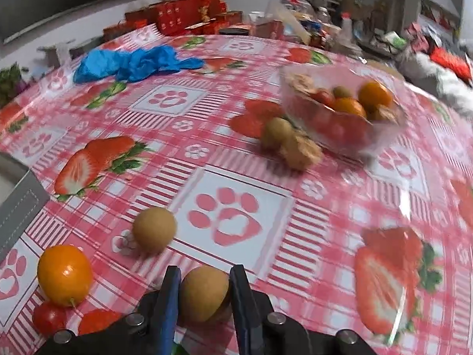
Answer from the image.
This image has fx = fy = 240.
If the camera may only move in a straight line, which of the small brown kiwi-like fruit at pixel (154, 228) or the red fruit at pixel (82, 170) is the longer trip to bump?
the red fruit
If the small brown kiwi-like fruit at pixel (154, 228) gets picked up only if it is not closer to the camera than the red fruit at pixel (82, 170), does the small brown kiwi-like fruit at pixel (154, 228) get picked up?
no
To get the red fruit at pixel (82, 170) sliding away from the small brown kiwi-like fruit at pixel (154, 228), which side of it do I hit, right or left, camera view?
right
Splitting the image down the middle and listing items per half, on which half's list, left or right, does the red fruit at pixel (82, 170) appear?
left
